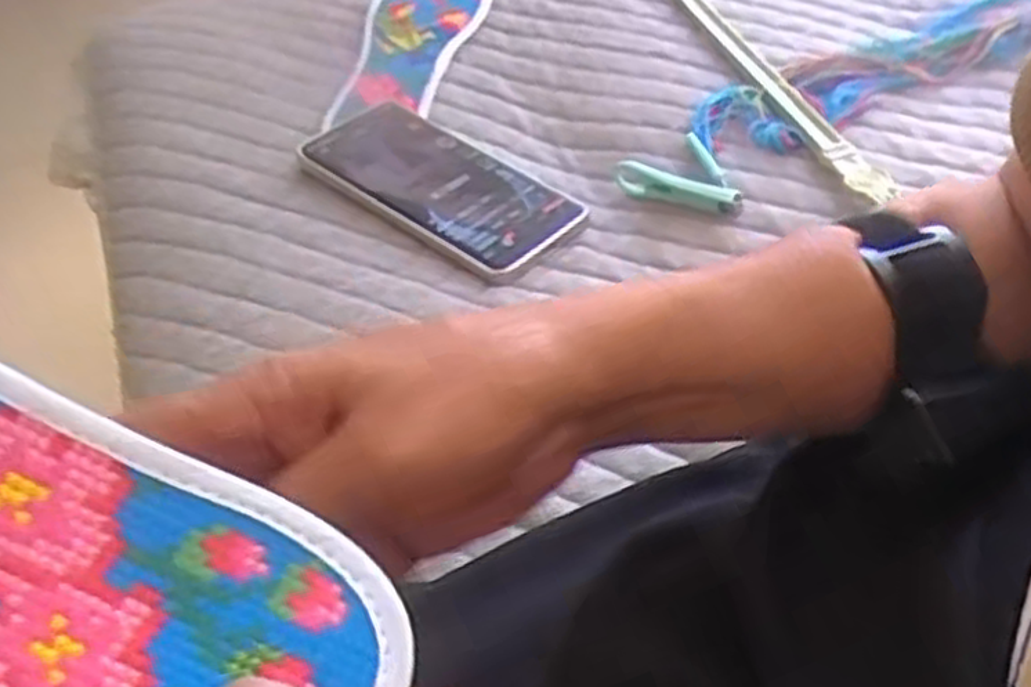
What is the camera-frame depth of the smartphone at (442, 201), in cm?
54.9
